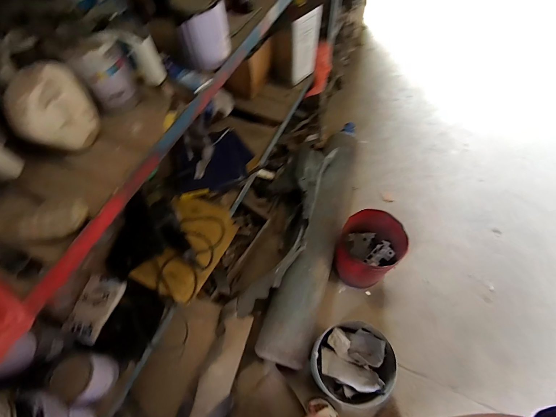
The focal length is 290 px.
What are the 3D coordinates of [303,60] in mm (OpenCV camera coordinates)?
(107, -619, 1212)

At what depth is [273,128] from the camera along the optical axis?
1.175 meters

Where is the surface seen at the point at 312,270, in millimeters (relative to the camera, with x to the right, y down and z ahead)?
(140, 247, 1164)

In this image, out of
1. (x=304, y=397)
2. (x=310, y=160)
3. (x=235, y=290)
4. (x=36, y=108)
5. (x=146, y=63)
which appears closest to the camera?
(x=36, y=108)

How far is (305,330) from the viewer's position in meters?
1.120

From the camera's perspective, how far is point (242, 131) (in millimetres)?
1173

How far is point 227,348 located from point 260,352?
0.125m

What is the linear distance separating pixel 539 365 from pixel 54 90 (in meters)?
1.931

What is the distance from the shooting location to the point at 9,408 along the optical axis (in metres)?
0.509

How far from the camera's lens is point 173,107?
1.960 ft

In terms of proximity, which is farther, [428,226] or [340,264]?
[428,226]

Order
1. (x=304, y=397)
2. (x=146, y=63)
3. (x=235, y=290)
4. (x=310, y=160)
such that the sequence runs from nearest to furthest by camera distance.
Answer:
(x=146, y=63), (x=304, y=397), (x=235, y=290), (x=310, y=160)

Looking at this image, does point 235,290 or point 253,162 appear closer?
point 253,162

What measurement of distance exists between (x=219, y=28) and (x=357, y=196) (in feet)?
3.852

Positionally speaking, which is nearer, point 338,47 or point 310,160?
point 310,160

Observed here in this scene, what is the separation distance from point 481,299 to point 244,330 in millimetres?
1124

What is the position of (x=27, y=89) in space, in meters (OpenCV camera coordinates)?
(-0.394, -0.187, 0.456)

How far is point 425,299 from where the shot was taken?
141.9cm

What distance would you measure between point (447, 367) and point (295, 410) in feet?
2.190

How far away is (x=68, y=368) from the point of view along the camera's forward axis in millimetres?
665

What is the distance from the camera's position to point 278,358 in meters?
1.056

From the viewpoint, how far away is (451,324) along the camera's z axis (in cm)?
137.3

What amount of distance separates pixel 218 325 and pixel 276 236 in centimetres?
51.6
